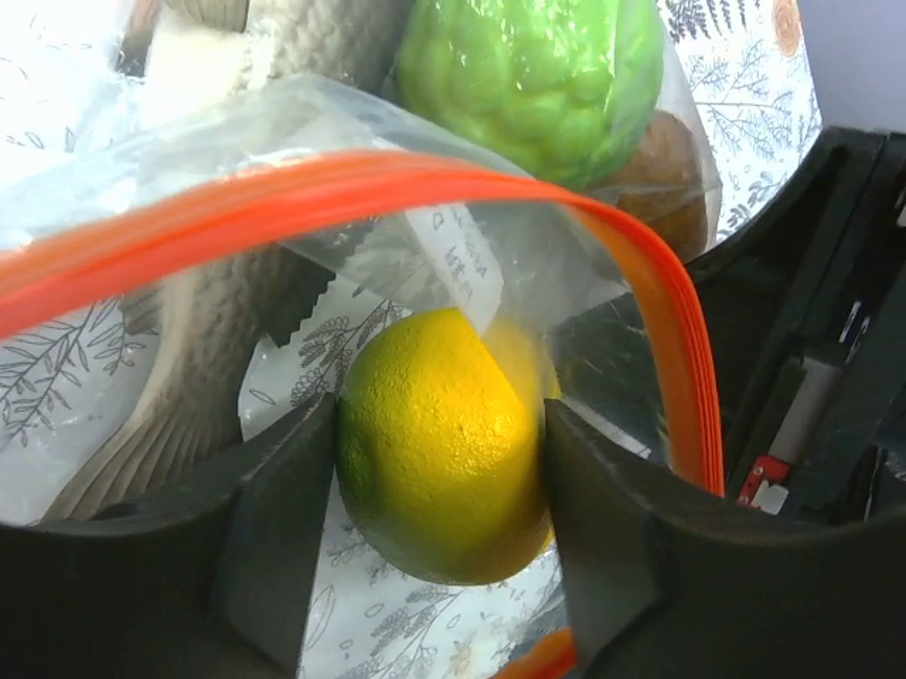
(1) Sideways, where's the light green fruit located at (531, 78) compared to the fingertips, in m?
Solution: 0.025 m to the right
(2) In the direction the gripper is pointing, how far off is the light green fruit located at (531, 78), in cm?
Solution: ~6.7 cm
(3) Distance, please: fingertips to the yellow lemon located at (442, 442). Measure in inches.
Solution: ~1.0 in
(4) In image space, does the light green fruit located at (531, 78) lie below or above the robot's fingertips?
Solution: above
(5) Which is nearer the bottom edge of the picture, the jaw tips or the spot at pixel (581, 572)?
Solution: the spot at pixel (581, 572)
